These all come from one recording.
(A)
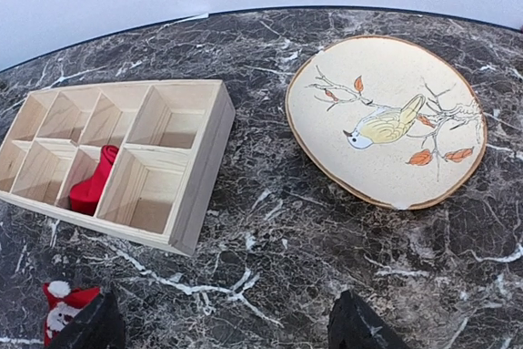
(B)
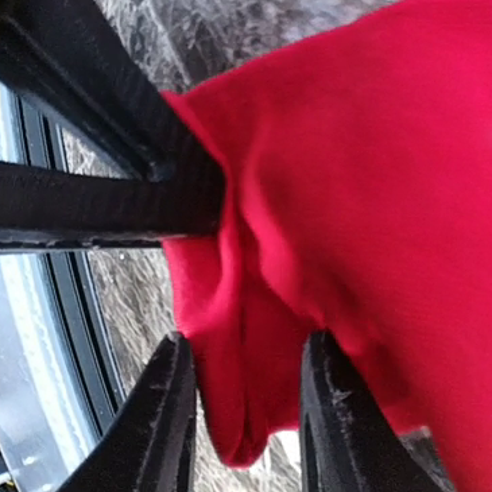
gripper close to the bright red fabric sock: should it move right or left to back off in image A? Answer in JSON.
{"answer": "right"}
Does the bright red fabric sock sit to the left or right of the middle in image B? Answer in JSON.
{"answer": "right"}
